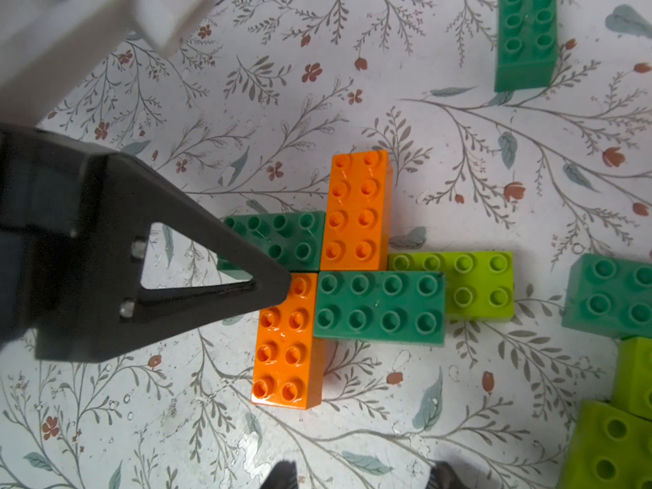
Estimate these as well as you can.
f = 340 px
From the camera's view, which side of the gripper, right or left, is opposite the side the green brick at column 627, row 298 is on?
[1] left
[2] right
[1]
Which of the green brick at column 627, row 298 or the lime brick at column 477, row 273 would come nearer the other if slid rightward in the camera's view?
[1] the lime brick
[2] the green brick
[1]
A curtain drawn across the picture starting from the right side would cover which first, the orange brick at column 291, row 354 or the lime brick at column 477, row 273?
[1] the lime brick
[2] the orange brick
[1]
Turn the image upside down: which of the orange brick at column 291, row 354 or the lime brick at column 477, row 273 would now appear higher?
[1] the orange brick
[2] the lime brick
[1]
